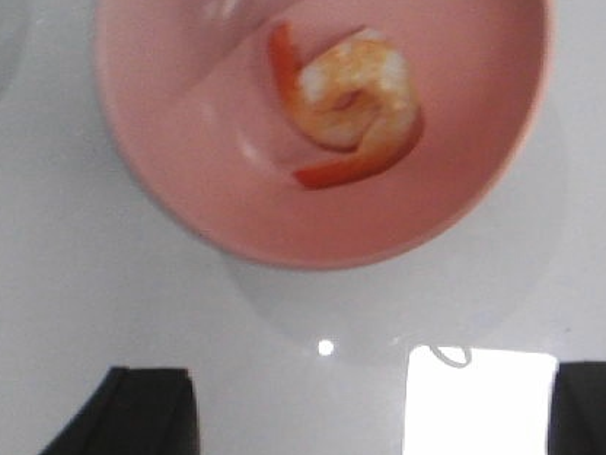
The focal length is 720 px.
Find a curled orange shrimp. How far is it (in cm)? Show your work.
Pixel: (351, 101)
Edge pixels: (286, 109), (411, 83)
Size in pixels = √((411 − 286)² + (109 − 83)²) = 128 px
Physical size ≈ 4.7 cm
Depth = focal length × physical size / size in pixels = 720 × 4.7 / 128 = 26.4 cm
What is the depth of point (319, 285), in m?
0.278
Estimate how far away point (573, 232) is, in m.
0.277
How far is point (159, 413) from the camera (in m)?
0.097
